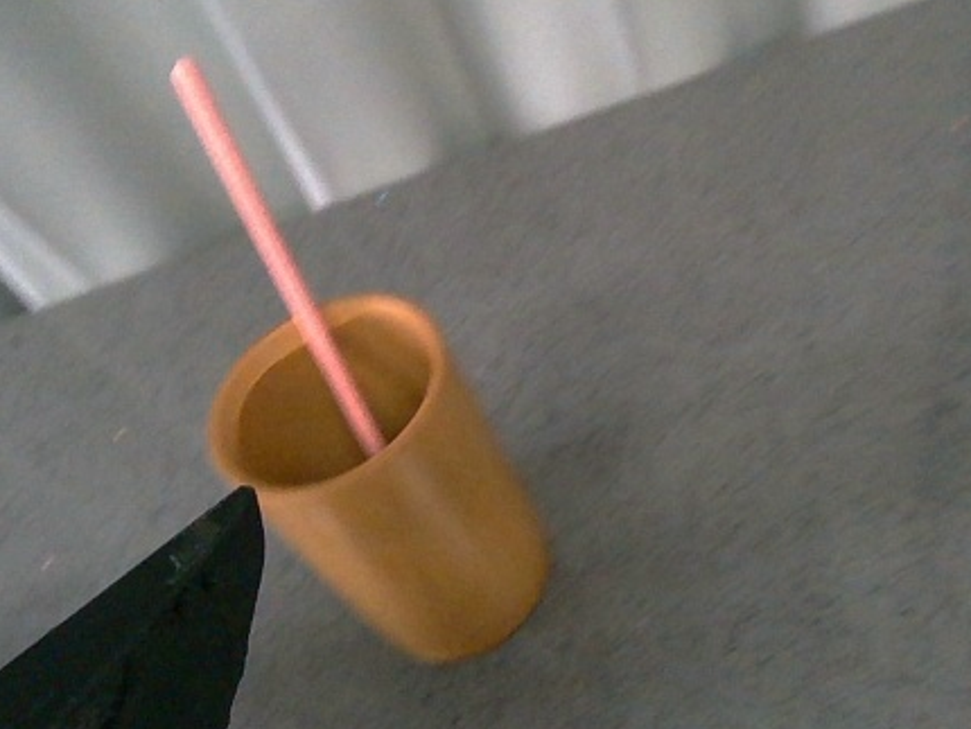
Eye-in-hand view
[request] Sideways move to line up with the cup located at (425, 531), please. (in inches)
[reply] 1.8 inches left.
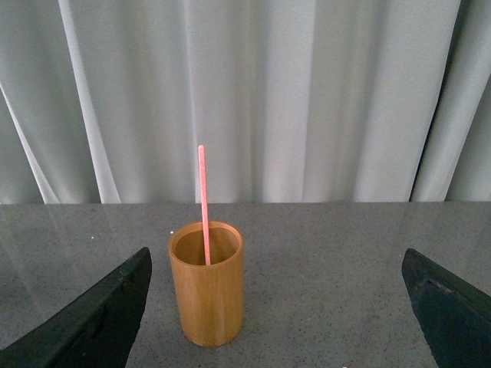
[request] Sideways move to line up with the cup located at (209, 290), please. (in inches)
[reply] 1.9 inches left.
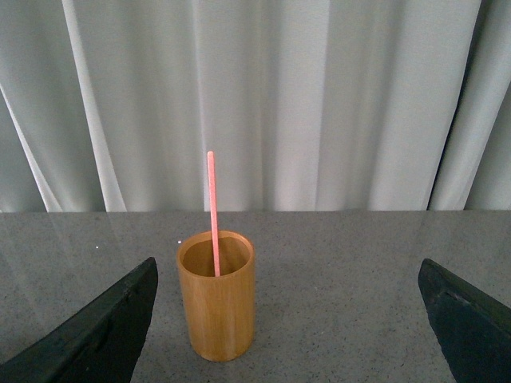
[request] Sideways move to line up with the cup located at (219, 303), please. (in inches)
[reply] 1.8 inches left.
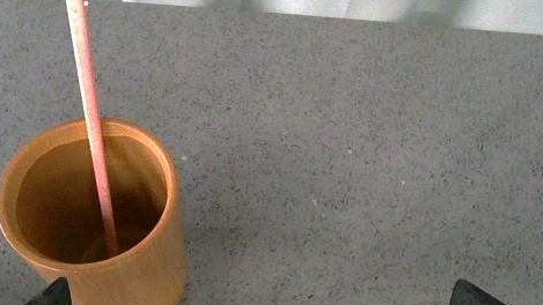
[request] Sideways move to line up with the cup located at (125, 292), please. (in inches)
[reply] 2.0 inches left.
